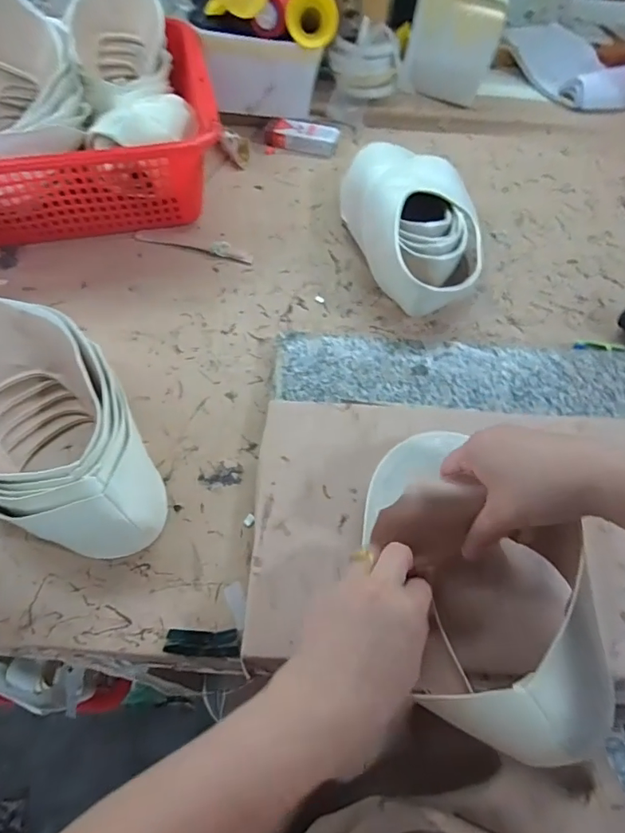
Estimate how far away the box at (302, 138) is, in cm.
69.4
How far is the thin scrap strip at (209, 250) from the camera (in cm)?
57.2
